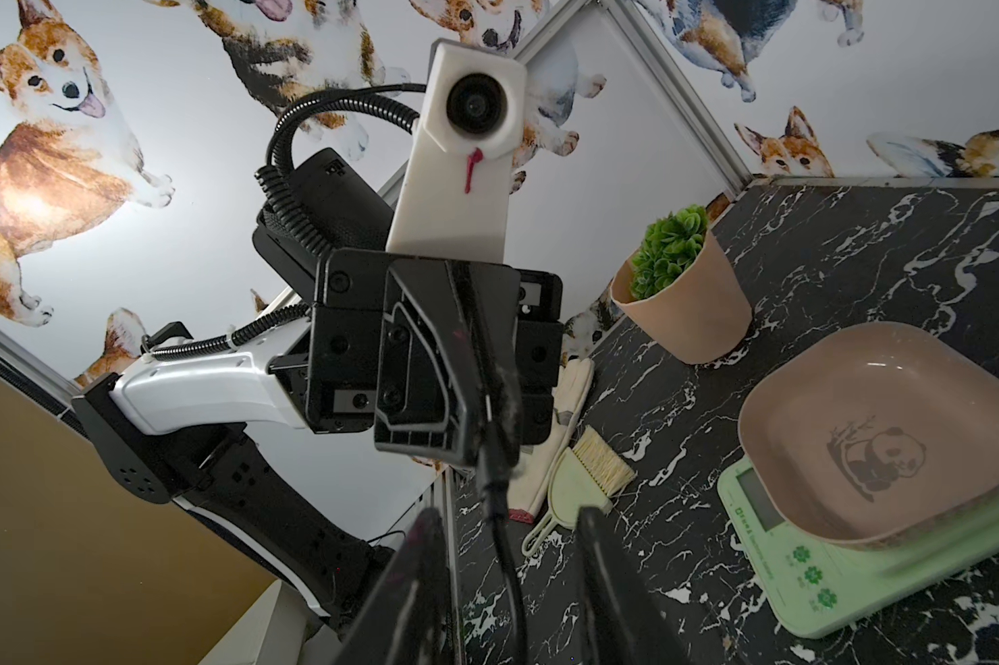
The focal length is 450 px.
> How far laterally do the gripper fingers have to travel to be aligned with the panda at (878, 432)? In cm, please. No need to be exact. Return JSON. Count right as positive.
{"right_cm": 26}
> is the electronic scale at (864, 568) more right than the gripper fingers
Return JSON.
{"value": true}
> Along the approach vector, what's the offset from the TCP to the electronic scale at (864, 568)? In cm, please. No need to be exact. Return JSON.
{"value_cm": 11}
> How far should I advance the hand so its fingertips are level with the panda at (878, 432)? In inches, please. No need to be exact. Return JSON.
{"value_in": 7}
